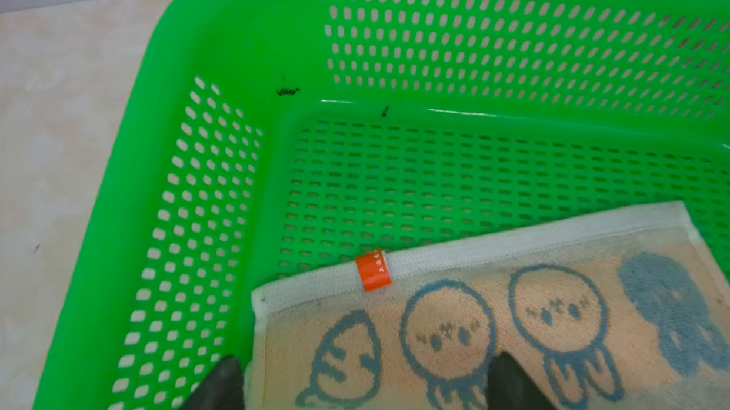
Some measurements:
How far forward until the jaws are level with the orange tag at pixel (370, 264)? Approximately 107 millimeters
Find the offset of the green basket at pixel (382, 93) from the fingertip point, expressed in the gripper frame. Right 16 millimeters, then up 5 millimeters, then forward 179 millimeters
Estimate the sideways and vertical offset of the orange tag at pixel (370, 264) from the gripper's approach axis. Right 7 millimeters, then down 63 millimeters
